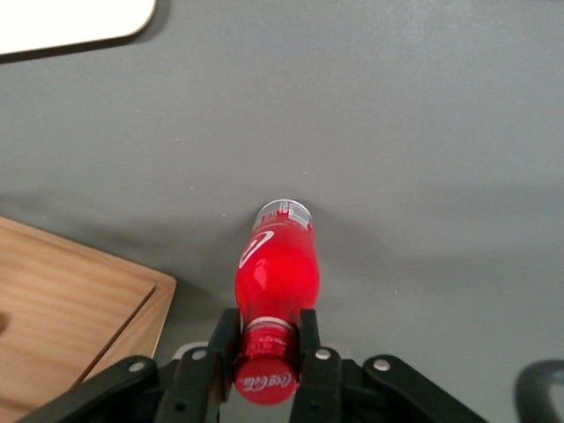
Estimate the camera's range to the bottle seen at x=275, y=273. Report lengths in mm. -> 183 mm
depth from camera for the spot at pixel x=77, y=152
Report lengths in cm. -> 30.4 cm
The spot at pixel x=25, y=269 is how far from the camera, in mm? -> 264 mm
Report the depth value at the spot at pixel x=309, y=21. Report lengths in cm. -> 27.2 cm
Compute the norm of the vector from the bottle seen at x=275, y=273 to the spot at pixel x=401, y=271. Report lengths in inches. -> 7.8 in
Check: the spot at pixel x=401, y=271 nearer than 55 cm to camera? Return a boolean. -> true
